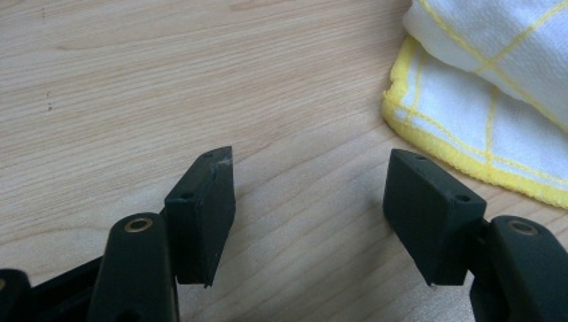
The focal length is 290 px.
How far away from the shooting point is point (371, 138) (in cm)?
12.2

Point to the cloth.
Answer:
[489, 87]

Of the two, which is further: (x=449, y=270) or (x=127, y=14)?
(x=127, y=14)

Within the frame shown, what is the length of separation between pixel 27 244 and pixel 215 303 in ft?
0.229

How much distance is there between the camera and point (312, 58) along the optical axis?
145mm

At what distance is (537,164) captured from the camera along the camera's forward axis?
0.116 m

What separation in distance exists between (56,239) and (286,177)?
3.30 inches

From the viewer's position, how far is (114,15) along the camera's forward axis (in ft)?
0.529

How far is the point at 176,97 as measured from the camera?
5.21 inches

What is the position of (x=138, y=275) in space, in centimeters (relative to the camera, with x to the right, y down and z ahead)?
(-2.6, 2.1, 5.2)

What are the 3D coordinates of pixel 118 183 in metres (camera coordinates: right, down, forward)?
(-0.064, 0.008, 0.112)

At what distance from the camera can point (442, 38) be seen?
0.119m

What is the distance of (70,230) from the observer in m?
0.103

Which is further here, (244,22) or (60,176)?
(244,22)

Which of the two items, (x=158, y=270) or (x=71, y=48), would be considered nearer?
(x=158, y=270)

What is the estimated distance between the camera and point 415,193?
78 millimetres

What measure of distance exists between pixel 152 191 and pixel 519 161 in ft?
0.476
